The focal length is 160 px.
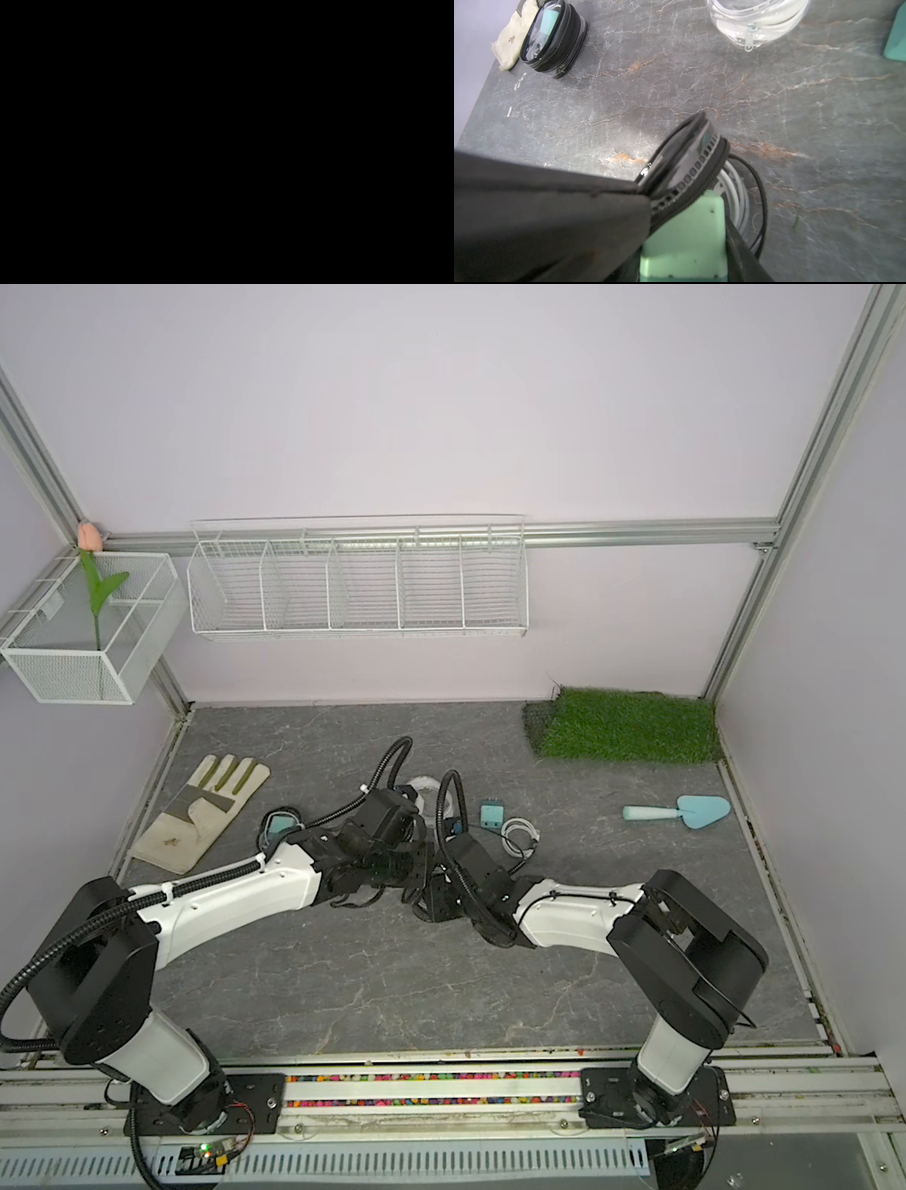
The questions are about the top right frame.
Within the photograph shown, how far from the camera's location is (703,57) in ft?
0.516

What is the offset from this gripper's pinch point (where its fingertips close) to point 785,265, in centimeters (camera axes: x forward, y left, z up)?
(0.8, -6.7, -2.8)

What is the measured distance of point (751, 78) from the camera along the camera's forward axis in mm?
136

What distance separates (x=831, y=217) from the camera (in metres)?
0.100

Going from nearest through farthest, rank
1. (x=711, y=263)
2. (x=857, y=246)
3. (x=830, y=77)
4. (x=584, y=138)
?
(x=711, y=263), (x=857, y=246), (x=830, y=77), (x=584, y=138)

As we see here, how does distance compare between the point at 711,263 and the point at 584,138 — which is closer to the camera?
the point at 711,263

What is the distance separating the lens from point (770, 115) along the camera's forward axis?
124 mm

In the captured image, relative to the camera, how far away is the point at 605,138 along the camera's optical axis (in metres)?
0.183

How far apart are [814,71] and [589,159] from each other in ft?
0.755

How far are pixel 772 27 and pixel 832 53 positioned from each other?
48 millimetres

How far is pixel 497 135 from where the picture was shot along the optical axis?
0.282 m

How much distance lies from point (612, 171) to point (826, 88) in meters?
0.199

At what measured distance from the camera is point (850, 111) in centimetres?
10.7

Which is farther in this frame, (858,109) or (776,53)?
(776,53)

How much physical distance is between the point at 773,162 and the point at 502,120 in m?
0.431

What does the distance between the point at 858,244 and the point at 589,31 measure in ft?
1.161

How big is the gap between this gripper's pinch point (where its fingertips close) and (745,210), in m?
0.052

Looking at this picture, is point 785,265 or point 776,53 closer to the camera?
point 785,265

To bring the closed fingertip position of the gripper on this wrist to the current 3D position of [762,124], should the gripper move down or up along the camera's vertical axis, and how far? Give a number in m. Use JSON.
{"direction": "up", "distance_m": 0.060}

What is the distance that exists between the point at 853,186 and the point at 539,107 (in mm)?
371

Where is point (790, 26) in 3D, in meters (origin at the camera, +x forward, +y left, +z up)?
(0.122, -0.085, 0.080)

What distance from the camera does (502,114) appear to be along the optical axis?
0.290 m

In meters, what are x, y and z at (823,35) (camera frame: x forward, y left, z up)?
(0.122, -0.110, 0.073)

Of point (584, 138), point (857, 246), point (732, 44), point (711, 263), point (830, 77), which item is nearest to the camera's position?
point (711, 263)

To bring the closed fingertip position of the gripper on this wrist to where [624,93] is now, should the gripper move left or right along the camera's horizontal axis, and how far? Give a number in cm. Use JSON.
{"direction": "left", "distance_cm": 6.8}

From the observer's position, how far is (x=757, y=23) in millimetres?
119

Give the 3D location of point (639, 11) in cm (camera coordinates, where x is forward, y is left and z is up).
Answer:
(20.7, 5.4, 15.4)
